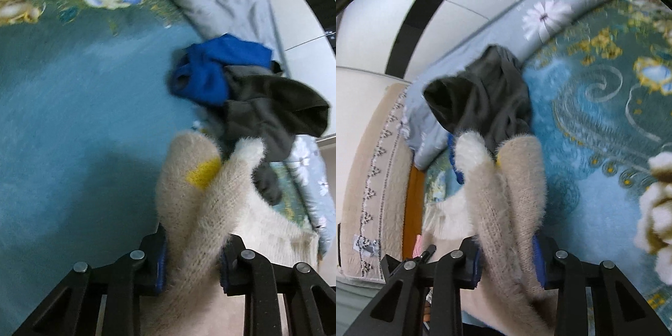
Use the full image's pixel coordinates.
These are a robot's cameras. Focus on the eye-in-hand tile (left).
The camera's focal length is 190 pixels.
the teal floral blanket located at (x=39, y=115) vs the dark grey garment located at (x=275, y=106), which is further away
Answer: dark grey garment
dist the blue garment located at (x=215, y=66) to the dark grey garment located at (x=275, y=106)? Report lengths in cm. Round it. Just the number.
Answer: 14
The blue garment located at (x=215, y=66) or point (x=98, y=199), which one's closer?
Answer: point (x=98, y=199)
